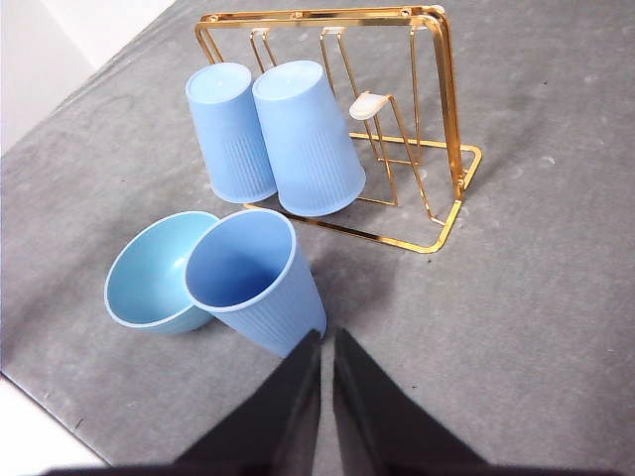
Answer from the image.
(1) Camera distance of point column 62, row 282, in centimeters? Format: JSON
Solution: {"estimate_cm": 51.2}
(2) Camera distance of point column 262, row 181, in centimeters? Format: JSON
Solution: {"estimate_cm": 41.7}
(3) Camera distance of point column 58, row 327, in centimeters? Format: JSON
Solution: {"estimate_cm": 46.8}
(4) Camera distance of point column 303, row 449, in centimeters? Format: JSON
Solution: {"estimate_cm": 8.9}
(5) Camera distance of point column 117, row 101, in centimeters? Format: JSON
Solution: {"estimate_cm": 75.7}
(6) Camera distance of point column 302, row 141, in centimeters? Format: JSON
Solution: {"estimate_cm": 34.4}
